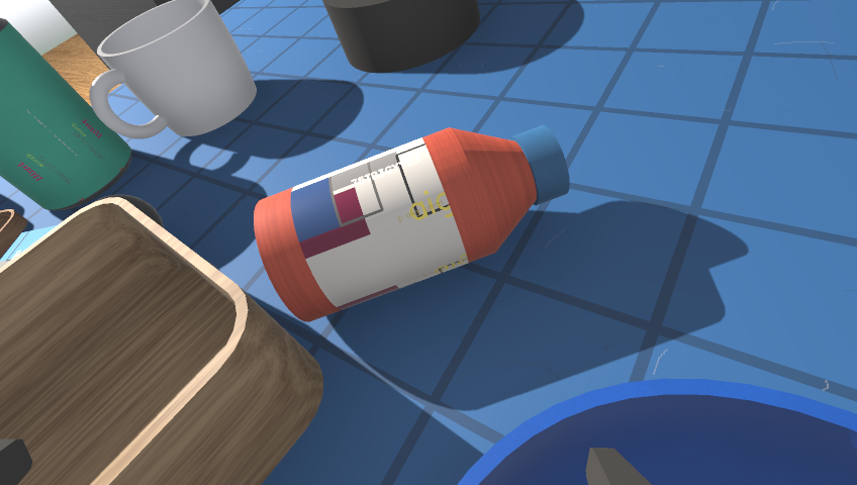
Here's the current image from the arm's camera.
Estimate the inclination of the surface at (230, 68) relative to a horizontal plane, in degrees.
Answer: 86
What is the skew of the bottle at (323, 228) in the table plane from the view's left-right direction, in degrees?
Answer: 14
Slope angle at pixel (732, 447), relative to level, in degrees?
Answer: 71
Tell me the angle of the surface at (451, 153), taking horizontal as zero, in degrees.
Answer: 12
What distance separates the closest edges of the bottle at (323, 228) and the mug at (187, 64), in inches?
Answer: 7.0
